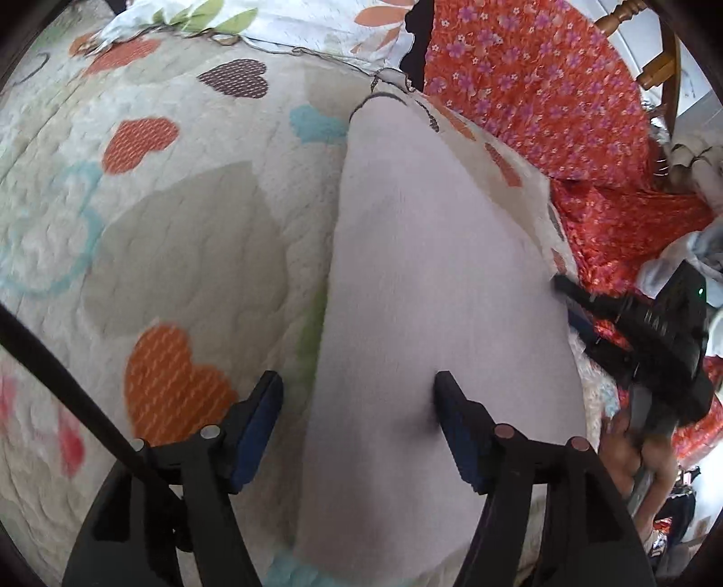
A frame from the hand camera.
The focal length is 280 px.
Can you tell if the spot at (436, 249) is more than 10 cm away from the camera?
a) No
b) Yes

b

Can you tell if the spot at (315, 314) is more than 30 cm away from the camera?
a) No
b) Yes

a

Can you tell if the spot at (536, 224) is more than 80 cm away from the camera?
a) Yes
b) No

b

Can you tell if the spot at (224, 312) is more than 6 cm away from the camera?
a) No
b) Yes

b

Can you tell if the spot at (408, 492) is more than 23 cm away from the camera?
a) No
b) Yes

a

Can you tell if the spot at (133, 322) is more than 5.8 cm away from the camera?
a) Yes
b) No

a

